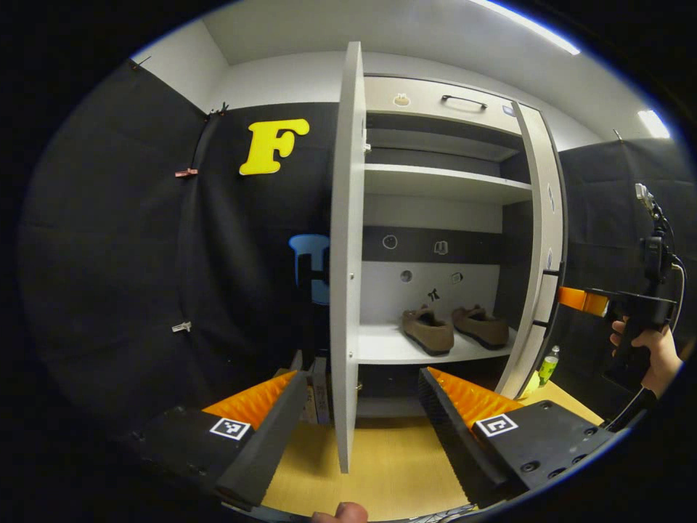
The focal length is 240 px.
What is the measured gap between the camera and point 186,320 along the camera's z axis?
759 millimetres

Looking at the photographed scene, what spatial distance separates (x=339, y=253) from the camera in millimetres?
184

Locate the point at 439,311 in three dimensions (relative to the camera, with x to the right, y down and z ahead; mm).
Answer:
(299, 186, 706)

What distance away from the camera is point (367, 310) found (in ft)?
2.36

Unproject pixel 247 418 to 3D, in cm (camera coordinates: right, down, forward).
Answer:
(-4.9, 8.4, 7.8)

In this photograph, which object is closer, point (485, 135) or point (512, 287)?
point (485, 135)

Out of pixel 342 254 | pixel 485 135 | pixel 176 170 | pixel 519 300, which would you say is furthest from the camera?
pixel 176 170

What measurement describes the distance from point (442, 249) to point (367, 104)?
1.718 ft

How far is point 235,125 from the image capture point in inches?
31.84

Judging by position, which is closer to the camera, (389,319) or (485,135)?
(485,135)

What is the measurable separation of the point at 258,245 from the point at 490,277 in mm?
885

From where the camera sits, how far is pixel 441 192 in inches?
22.98

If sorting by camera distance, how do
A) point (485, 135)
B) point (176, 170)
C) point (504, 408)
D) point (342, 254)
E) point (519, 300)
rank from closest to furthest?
point (504, 408), point (342, 254), point (485, 135), point (519, 300), point (176, 170)

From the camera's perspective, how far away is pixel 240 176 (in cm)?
84.5

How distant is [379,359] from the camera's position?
0.44 metres

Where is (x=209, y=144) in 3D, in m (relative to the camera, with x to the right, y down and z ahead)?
(-0.639, -0.599, 0.786)

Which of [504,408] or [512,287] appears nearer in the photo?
[504,408]

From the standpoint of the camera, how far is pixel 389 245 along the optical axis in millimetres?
697

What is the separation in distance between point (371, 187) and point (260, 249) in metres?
0.55

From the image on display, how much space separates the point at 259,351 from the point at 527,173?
1.27 metres

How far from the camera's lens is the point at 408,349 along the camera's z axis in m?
0.48

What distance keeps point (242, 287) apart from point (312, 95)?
41.60 inches

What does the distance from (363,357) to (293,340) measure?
1.918 ft
